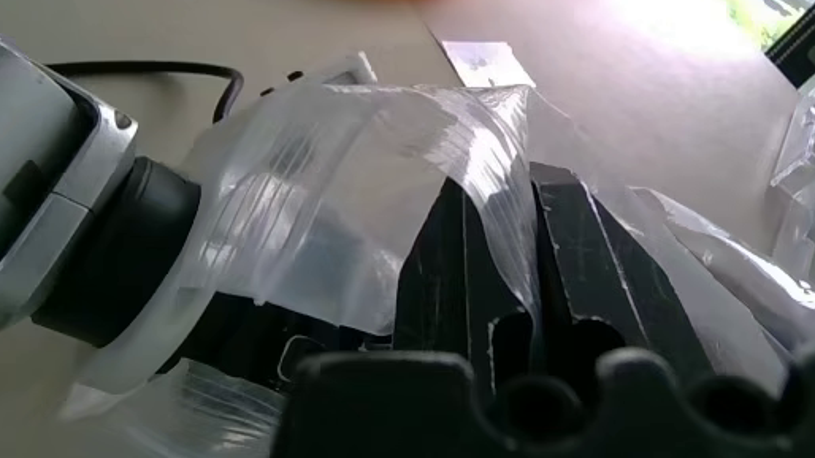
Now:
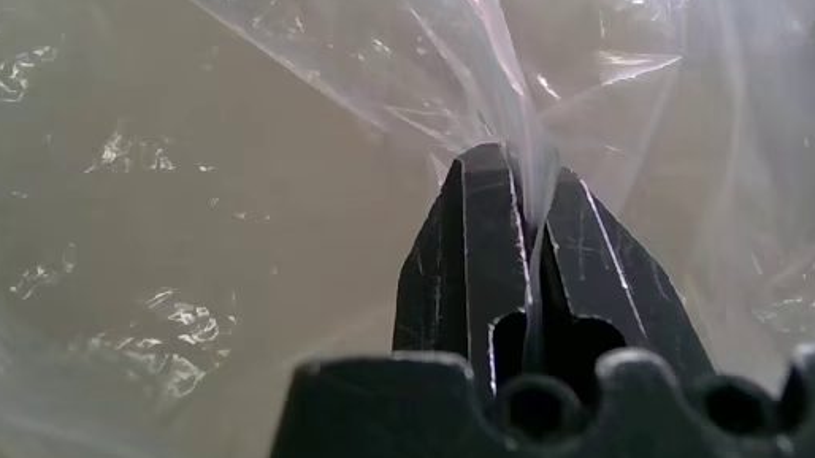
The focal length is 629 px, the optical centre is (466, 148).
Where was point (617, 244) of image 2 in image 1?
on the gripper
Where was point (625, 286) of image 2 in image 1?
on the gripper
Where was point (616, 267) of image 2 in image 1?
on the gripper
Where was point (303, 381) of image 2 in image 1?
on the gripper
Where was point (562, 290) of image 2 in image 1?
on the gripper
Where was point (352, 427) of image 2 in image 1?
on the gripper
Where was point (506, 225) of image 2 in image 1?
on the gripper
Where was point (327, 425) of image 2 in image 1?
on the gripper
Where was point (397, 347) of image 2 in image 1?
on the gripper
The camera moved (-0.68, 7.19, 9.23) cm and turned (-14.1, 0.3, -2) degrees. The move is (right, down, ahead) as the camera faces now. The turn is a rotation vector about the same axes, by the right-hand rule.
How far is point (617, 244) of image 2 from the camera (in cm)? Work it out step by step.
Same point in image 1: it moves with the camera, so can't triangulate
Estimated depth ≈ 7.5 cm
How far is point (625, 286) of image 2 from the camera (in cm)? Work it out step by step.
Same point in image 1: it moves with the camera, so can't triangulate
Estimated depth ≈ 6.9 cm
